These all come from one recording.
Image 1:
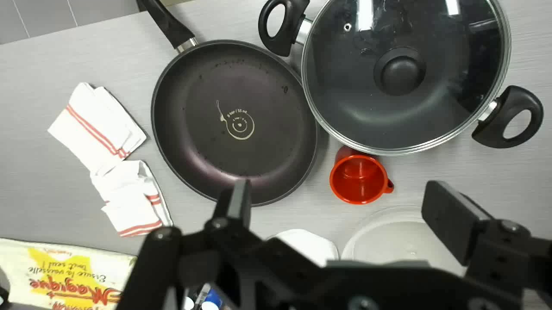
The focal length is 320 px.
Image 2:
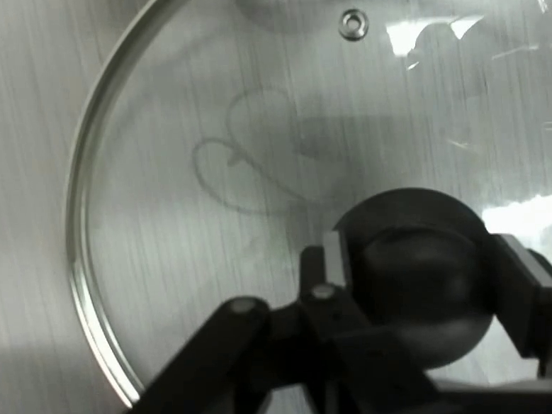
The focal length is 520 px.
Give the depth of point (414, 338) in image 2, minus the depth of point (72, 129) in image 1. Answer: -55.6 centimetres
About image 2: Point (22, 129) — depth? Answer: 23.5 centimetres
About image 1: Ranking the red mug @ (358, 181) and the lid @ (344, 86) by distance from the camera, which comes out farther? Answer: the red mug
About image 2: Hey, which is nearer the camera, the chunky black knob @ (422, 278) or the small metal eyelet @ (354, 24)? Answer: the chunky black knob
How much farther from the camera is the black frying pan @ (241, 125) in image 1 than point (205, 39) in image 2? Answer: 39.4 centimetres
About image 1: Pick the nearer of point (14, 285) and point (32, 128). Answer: point (32, 128)
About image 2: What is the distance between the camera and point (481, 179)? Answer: 21.2 centimetres
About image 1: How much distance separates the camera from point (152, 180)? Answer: 72.0 centimetres
